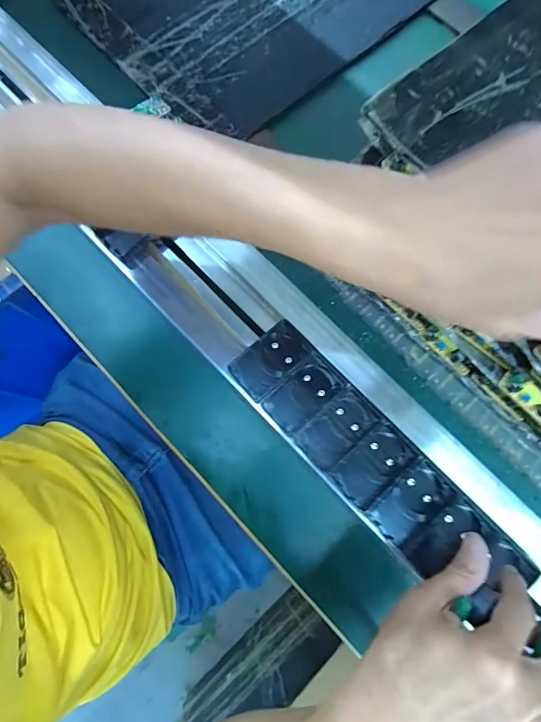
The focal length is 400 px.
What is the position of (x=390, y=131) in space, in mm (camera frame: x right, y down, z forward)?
(84, -162, 283)

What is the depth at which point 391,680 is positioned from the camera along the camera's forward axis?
0.812 feet

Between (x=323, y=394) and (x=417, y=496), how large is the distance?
0.397 feet

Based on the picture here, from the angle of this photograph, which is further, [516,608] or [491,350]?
[491,350]

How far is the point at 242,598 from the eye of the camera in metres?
1.076

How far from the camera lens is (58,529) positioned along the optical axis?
0.404 m

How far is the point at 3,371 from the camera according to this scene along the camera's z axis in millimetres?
596

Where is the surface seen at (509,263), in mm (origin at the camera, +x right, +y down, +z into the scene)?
(103, -42, 173)

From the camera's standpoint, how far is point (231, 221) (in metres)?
0.225

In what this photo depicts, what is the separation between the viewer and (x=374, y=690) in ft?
0.814

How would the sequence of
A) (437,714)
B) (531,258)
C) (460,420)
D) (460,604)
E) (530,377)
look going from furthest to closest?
(460,420) → (530,377) → (460,604) → (437,714) → (531,258)

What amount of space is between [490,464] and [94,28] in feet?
2.376

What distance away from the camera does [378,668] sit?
10.09 inches

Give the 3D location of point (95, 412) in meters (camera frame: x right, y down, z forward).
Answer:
(-0.245, 0.072, 0.562)

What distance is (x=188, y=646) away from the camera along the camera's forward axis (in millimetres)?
1028

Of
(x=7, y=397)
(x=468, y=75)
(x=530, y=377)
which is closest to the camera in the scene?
(x=468, y=75)

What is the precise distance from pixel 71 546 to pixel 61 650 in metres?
0.088

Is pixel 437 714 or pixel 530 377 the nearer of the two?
pixel 437 714

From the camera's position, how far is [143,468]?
0.544m

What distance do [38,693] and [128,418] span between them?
0.308m

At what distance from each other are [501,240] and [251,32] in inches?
21.28

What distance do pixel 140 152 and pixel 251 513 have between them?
1.094 feet
